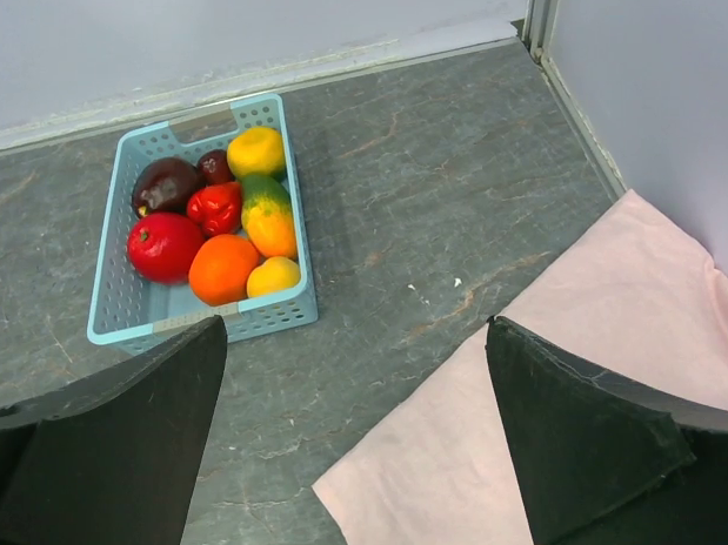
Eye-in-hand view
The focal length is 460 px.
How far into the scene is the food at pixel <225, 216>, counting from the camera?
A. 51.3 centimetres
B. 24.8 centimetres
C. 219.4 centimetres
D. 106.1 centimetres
A

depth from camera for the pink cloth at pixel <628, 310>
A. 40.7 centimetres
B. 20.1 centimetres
A

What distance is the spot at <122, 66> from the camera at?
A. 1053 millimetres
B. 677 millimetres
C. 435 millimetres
B

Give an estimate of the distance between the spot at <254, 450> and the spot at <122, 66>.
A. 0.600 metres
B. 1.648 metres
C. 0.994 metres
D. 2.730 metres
A

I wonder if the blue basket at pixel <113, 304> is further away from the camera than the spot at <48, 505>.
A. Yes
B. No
A

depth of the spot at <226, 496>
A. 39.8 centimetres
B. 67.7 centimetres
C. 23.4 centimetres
A

